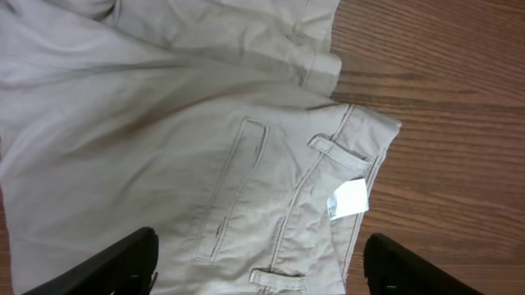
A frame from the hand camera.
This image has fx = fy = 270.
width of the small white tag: 4 centimetres
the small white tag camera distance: 27 centimetres
